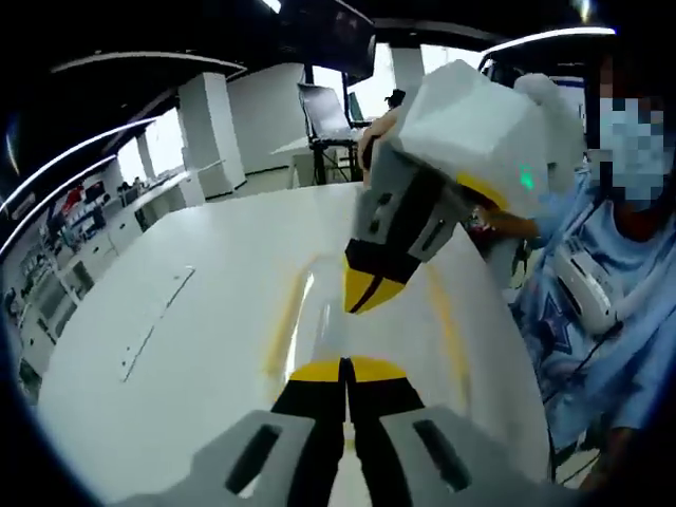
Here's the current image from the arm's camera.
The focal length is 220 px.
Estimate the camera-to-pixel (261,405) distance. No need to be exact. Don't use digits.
seven inches
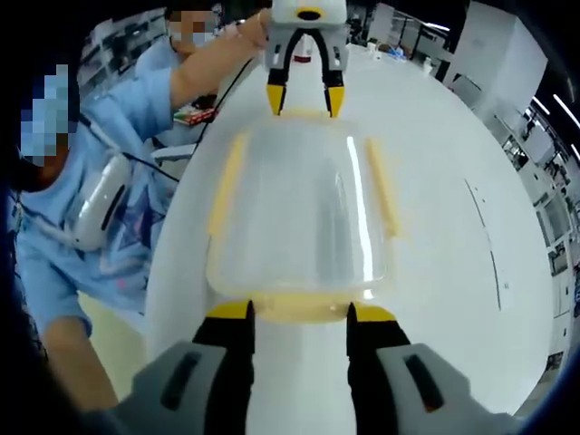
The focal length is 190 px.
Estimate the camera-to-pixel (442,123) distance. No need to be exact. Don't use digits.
seventeen inches
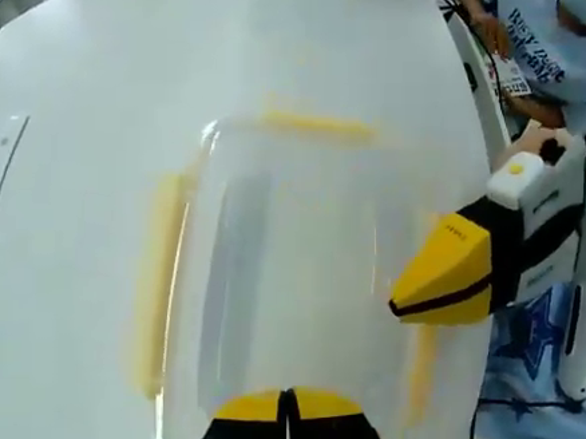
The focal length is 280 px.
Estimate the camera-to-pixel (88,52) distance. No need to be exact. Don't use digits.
ten inches
